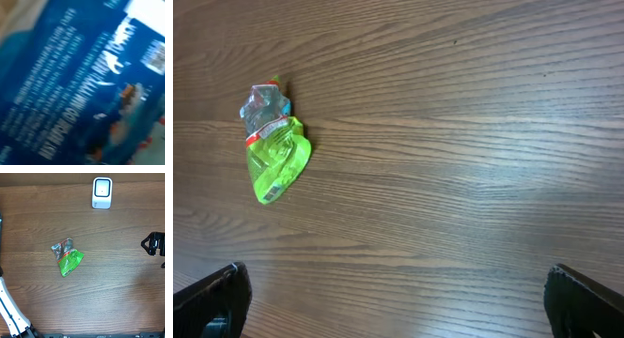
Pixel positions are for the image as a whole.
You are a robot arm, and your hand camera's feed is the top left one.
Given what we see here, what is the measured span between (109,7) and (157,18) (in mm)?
11

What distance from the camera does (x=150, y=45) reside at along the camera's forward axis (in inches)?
3.20

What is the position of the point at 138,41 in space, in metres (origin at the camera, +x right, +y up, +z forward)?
(0.012, 0.009, 0.080)

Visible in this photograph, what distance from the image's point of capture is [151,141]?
0.322 ft

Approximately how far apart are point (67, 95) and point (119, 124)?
0.015 meters

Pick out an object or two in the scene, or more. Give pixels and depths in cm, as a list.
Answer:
- blue pack (45, 119): 8.1 cm

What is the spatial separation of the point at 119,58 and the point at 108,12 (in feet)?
0.035

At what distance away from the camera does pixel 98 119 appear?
0.083 metres

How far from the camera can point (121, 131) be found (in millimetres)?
86

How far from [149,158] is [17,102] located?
0.042 metres

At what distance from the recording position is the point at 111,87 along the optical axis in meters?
0.081

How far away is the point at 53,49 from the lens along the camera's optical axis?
7.8 cm

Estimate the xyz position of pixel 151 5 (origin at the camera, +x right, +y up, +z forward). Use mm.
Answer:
(15, 17, 79)

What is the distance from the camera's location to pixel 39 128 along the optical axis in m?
0.081

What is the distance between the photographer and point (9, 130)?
81 millimetres
